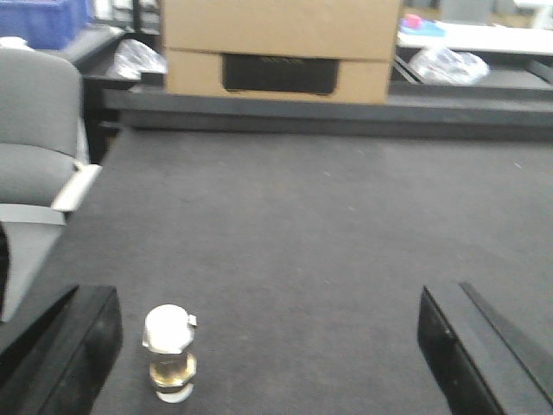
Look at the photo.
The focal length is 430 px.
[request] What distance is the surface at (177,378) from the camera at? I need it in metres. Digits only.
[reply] 0.385
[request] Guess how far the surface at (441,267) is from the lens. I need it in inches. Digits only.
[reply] 23.2
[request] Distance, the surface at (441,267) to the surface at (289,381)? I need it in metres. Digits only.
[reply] 0.284
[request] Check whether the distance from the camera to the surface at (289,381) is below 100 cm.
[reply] Yes
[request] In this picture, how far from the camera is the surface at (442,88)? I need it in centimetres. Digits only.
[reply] 115.3
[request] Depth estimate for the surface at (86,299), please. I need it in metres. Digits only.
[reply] 0.104
